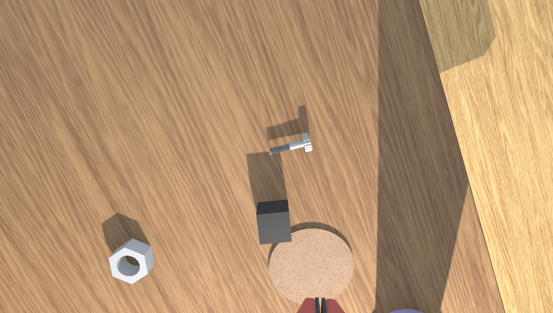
Seen from the camera, pixel x=252, y=84 lies at a depth of 13 in.
distance from the cube near x=273, y=222 to the coaster near x=311, y=265 is roughly 3 in
The camera depth at the coaster near x=311, y=265 is 15 in.
From the bolt near x=294, y=145 to the nut near x=126, y=268 it is 9 in.
Seen from the camera, pixel x=53, y=302 lies at a depth of 15 in.
Between pixel x=490, y=201 and pixel x=395, y=112, the object deeper in the scene is pixel x=490, y=201.
Of pixel x=512, y=286 and the nut near x=126, y=268, the one in front from the camera's view is the nut near x=126, y=268.
In this image, the depth of the bolt near x=294, y=145 is roughly 13 in.
